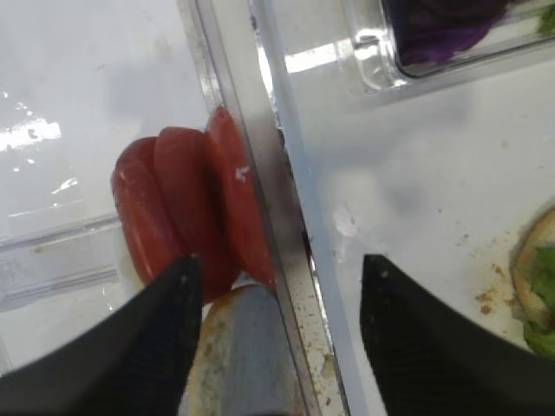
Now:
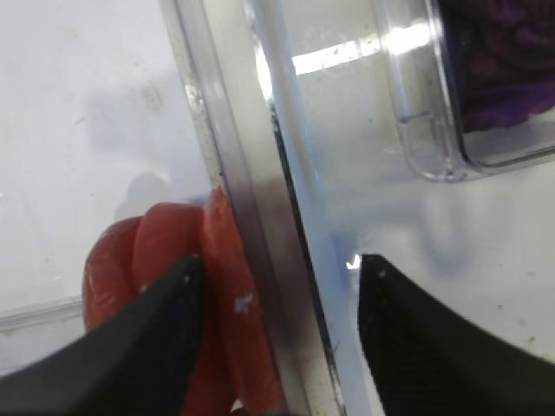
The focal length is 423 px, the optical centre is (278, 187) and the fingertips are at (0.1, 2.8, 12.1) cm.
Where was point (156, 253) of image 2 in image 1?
[172, 156]
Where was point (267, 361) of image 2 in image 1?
[261, 233]
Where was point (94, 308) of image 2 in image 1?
[126, 191]
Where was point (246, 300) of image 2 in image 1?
[244, 170]
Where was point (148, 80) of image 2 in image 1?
[159, 32]
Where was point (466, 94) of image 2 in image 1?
[406, 37]
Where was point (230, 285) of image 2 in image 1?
[233, 162]
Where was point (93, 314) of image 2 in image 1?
[125, 196]
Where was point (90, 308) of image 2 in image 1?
[123, 193]
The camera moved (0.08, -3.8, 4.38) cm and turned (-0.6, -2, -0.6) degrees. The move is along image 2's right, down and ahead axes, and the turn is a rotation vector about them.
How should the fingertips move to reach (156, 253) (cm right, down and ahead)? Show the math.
Same point in image 1: (172, 156)
Lens distortion: small
With the camera's turn undone = (172, 156) rotated by (0.6, 2, 0.6) degrees = (188, 151)
Shift in y = 151 - 253 = -102 px
Pixels from centre = 151 - 187 = -36 px
Depth = (focal length * move down - pixels from centre * move ahead) / shift = (423 * (-3.8) - (-36) * 4.38) / (-102) = (-1607.4 - (-157.68)) / (-102) = -1449.72 / (-102) = 14.2 cm
Right of the camera = (x - centre x) * depth / focal length = (156 - 278) * 14.2 / 423 = -4.1 cm
Down from the camera = (y - centre y) * depth / focal length = (253 - 187) * 14.2 / 423 = 2.2 cm
Offset = (right, down, depth) - fingertips = (-4.1, 2.2, 14.2) - (0.1, 2.8, 12.1) = (-4.2, -0.6, 2.1) cm
Between the fingers? no
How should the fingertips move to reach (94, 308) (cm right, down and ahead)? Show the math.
Same point in image 1: (126, 191)
Lens distortion: small
With the camera's turn undone = (126, 191) rotated by (0.6, 2, 0.6) degrees = (142, 185)
Shift in y = 185 - 308 = -123 px
Pixels from centre = 185 - 187 = -2 px
Depth = (focal length * move down - pixels from centre * move ahead) / shift = (423 * (-3.8) - (-2) * 4.38) / (-123) = (-1607.4 - (-8.76)) / (-123) = -1598.64 / (-123) = 13.0 cm
Right of the camera = (x - centre x) * depth / focal length = (94 - 278) * 13.0 / 423 = -5.7 cm
Down from the camera = (y - centre y) * depth / focal length = (308 - 187) * 13.0 / 423 = 3.7 cm
Offset = (right, down, depth) - fingertips = (-5.7, 3.7, 13.0) - (0.1, 2.8, 12.1) = (-5.8, 0.9, 0.9) cm
Between the fingers? no
